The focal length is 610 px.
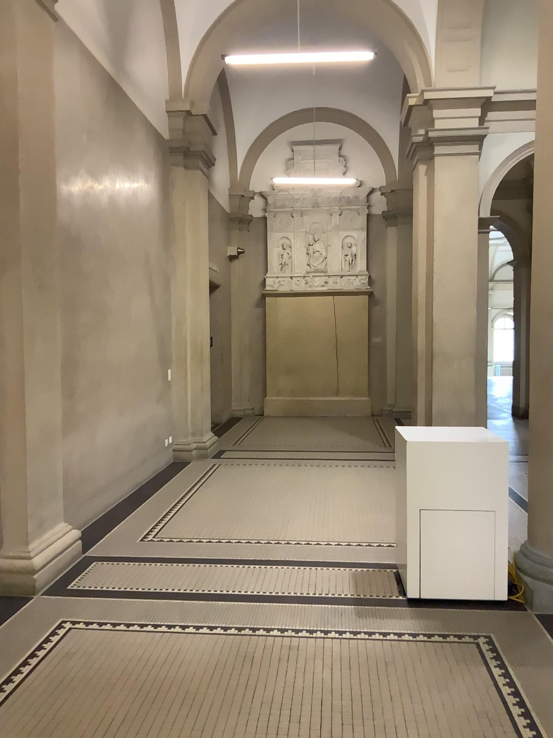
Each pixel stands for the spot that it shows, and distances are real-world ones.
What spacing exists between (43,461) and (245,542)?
1.67 m

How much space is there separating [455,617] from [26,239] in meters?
3.51

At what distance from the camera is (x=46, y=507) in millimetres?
4273

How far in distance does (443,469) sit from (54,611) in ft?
8.13

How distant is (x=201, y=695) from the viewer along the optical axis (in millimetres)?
2789

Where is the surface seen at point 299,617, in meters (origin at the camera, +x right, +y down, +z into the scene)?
(0.14, 1.48, 3.56)

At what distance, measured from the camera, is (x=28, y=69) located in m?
4.07

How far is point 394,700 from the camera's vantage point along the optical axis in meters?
2.74

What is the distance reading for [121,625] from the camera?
348 centimetres

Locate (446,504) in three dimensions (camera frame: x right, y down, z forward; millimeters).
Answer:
(1037, 869, 3721)

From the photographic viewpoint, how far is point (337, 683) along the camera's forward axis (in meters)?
2.87

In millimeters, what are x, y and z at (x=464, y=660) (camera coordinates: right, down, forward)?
(942, 1495, 3070)

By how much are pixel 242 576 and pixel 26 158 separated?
311cm

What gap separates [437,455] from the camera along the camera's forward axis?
146 inches

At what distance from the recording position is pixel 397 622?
3.48m

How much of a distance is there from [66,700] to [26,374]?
2.01m

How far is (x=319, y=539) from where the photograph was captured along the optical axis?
191 inches

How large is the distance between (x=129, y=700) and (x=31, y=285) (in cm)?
254
